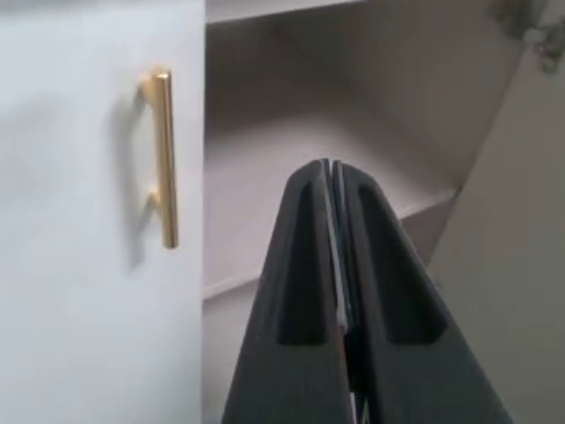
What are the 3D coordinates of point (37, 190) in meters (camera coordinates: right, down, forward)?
(-0.158, -0.014, 0.349)

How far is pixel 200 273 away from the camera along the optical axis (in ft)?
1.681

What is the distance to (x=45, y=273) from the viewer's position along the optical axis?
1.321 ft

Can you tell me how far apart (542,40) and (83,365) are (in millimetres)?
620

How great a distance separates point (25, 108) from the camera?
310mm

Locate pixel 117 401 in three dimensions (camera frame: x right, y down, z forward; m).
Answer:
(-0.180, 0.208, 0.593)

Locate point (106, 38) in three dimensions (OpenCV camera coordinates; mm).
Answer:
(-101, -99, 308)

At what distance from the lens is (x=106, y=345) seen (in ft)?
1.669

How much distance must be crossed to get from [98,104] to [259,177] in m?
0.399

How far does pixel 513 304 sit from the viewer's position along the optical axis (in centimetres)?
77.6

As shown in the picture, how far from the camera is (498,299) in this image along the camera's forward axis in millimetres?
790

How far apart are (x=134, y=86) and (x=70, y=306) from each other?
0.203 m

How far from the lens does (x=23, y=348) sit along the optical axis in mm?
449

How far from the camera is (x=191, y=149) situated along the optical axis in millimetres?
402

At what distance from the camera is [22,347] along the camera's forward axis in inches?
17.56

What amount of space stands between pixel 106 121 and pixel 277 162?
41.5cm
